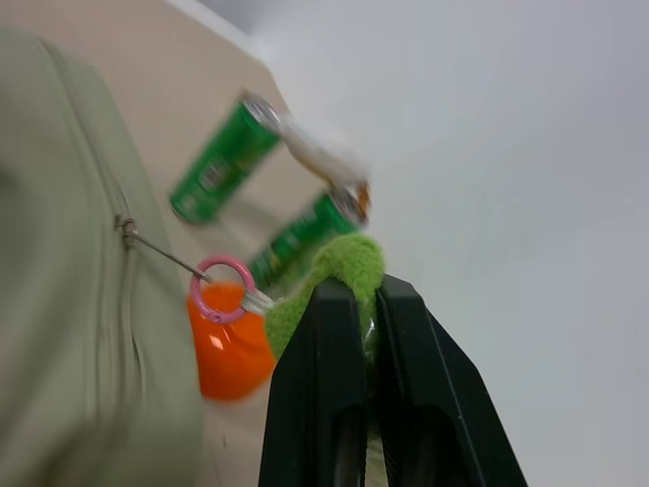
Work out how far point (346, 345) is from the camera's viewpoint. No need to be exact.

about 7 cm

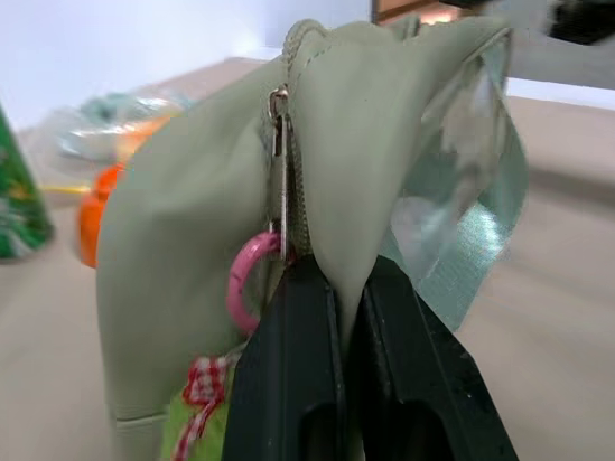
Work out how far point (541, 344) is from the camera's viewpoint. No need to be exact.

about 24 cm

